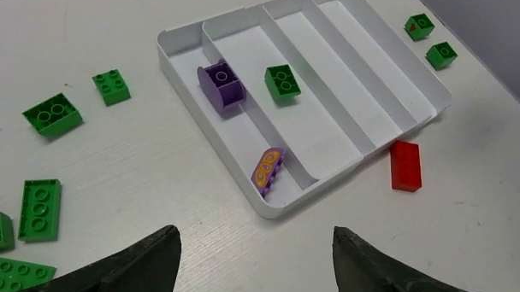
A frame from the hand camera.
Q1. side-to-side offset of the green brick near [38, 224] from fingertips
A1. 0.23 metres to the left.

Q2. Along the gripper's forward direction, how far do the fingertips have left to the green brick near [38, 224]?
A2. 0.11 metres.

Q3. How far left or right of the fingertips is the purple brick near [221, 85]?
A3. 0.05 metres to the left.

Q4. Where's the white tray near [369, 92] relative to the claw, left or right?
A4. Right.

